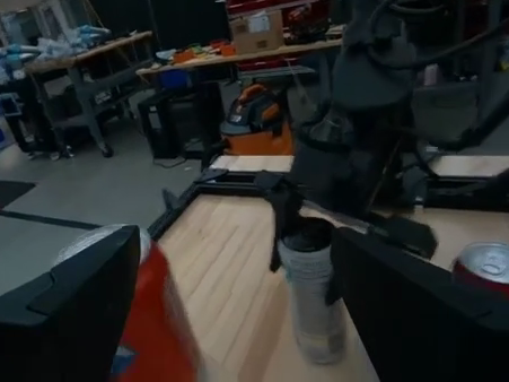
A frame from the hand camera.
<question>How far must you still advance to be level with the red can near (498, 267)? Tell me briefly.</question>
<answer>16.4 centimetres in the pointing direction.</answer>
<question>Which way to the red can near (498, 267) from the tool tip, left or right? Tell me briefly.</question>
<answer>Right for the red can near (498, 267).</answer>
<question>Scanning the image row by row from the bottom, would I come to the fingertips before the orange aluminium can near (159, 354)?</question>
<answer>No.</answer>
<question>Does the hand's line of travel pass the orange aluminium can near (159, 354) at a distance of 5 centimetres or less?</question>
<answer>no</answer>
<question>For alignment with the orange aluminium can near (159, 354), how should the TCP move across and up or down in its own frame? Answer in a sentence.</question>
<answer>It's 3.5 centimetres to the left and 9.7 centimetres down in the gripper's frame.</answer>
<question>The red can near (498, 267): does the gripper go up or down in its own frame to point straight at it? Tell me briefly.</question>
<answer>Move down.</answer>
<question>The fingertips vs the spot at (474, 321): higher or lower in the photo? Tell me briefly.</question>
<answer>The fingertips are higher in the photo.</answer>
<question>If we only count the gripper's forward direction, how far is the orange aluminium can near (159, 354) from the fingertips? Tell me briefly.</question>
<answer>Approximately 5.5 centimetres.</answer>
